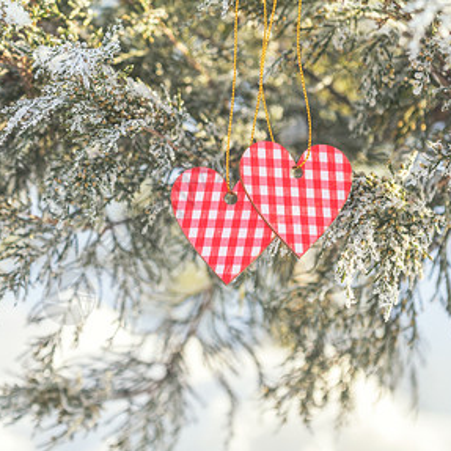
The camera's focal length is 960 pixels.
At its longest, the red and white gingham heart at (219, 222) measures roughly 52 millimetres.
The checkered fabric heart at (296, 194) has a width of 49 millimetres.
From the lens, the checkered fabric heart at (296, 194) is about 428 millimetres away.
